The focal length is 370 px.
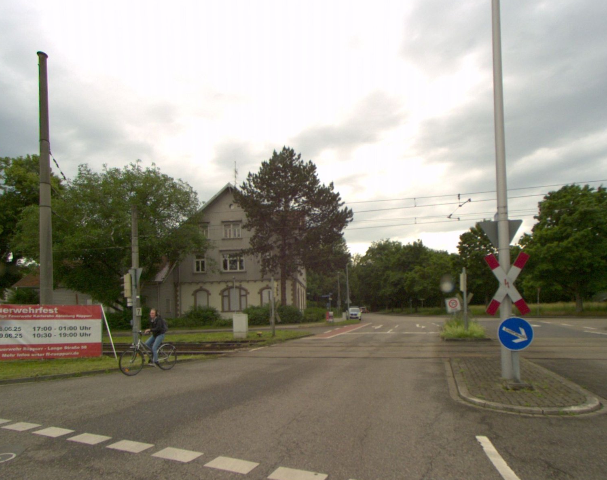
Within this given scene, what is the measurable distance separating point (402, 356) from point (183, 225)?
26.3 metres

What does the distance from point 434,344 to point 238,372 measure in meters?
9.63

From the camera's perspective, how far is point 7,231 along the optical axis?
40.8 m

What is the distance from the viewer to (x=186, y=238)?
118 ft

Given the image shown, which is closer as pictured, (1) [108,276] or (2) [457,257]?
(1) [108,276]

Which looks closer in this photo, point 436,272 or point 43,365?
point 43,365

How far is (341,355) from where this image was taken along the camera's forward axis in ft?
42.9

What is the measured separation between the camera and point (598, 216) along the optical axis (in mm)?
33661

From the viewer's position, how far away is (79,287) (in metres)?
32.6

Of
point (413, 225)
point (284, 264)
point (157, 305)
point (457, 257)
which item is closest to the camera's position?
point (413, 225)

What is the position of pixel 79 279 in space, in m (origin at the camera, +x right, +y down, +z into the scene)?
(-19.73, 3.60, 32.62)

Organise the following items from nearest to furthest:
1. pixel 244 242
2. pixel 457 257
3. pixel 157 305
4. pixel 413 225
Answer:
pixel 413 225 → pixel 157 305 → pixel 244 242 → pixel 457 257

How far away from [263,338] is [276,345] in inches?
91.9

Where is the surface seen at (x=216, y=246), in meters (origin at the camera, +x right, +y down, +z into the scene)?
(-9.28, 0.89, 40.19)

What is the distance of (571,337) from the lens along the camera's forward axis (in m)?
16.4

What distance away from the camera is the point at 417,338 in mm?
17993

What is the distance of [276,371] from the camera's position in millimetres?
9754

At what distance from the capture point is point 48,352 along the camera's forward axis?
11.5 metres

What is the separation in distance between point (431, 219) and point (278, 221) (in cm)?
2369

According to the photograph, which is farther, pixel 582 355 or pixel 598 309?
pixel 598 309

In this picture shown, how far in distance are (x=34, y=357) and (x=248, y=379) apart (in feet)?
25.5

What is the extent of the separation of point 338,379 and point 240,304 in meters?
32.2

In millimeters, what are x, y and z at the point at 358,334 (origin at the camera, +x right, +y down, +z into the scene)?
(3397, 5760, 21894)
